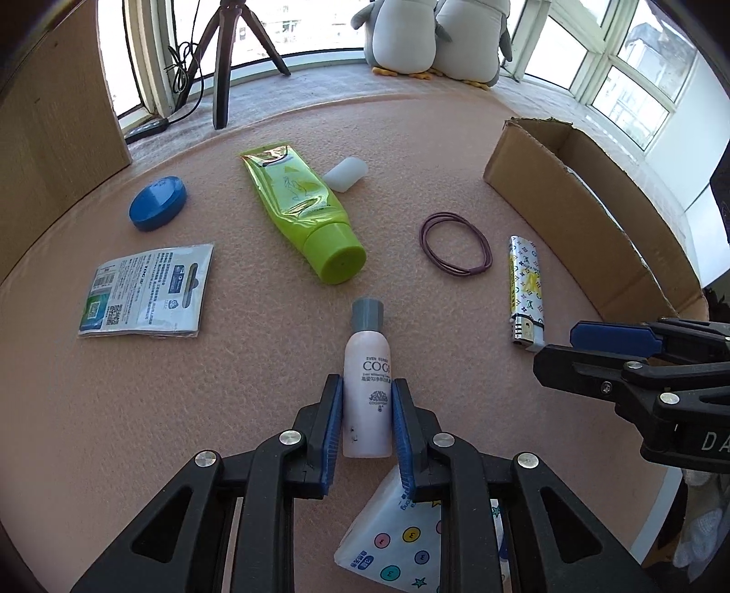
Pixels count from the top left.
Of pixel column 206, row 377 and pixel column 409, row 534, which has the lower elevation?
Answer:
pixel column 206, row 377
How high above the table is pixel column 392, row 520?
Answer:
about 2.3 cm
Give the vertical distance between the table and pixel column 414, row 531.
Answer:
about 2.3 cm
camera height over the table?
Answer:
about 13.0 cm
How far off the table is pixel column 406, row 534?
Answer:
about 2.3 cm
